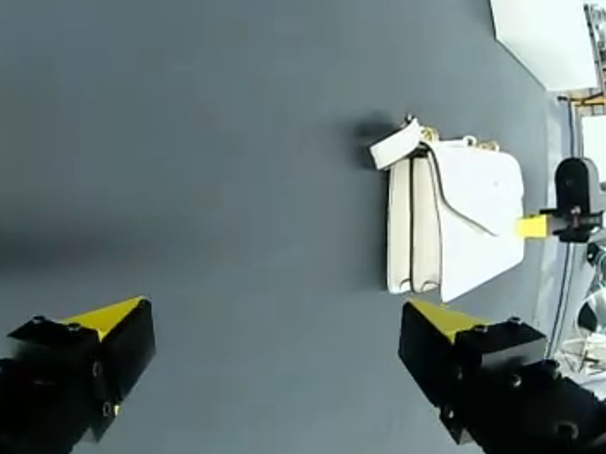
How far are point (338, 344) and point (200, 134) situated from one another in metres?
0.210

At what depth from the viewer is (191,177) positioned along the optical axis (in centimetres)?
21.3

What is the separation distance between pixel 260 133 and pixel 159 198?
8.2 centimetres

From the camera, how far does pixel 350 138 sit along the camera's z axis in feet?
0.955

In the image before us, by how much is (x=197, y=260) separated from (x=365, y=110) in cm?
18.8

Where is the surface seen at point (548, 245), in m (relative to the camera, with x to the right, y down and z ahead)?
(0.606, 0.064, 0.754)

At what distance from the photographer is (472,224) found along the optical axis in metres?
0.320

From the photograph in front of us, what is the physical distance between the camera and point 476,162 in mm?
329

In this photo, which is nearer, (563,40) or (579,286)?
(563,40)

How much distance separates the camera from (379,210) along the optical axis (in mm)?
322

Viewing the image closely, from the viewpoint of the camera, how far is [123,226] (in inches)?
7.48

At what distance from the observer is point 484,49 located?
459 mm

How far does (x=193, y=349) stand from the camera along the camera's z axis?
22.6 centimetres

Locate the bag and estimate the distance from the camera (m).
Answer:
(470, 210), 0.315 m

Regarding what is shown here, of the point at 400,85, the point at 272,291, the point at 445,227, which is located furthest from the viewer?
the point at 400,85

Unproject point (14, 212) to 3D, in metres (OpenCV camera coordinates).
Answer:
(-0.152, -0.003, 0.150)

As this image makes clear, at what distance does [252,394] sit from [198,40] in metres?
0.257

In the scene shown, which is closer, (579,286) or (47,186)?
(47,186)
